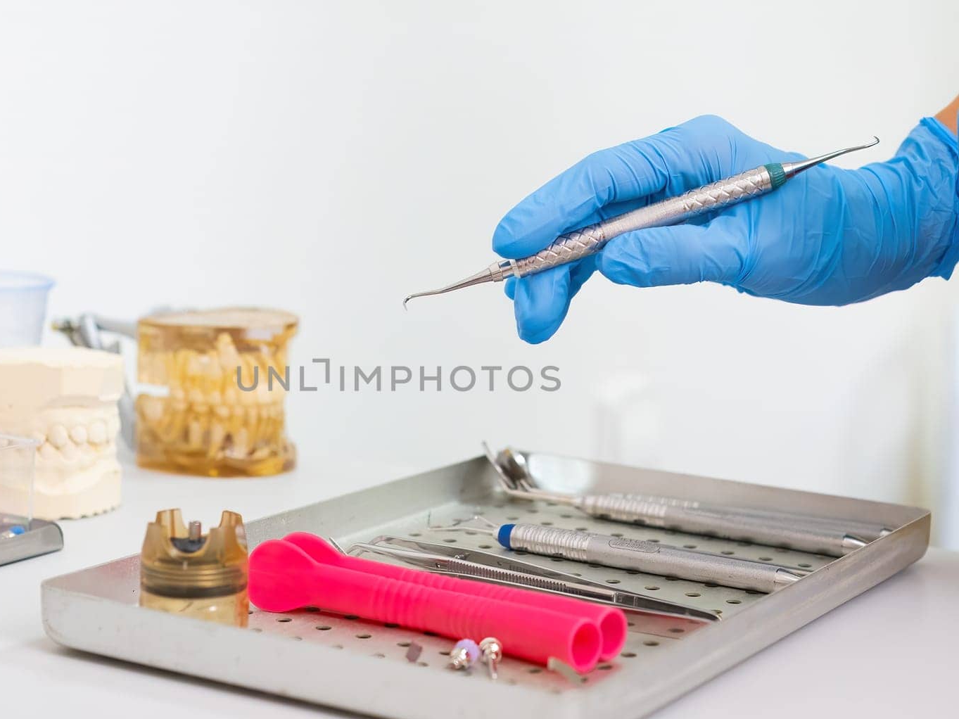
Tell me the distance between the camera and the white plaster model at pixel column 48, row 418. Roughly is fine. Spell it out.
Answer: seventy-four centimetres
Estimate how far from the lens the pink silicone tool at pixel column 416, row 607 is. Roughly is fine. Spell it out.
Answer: fifty-eight centimetres
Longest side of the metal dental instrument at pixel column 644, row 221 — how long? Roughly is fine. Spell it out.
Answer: eighteen centimetres
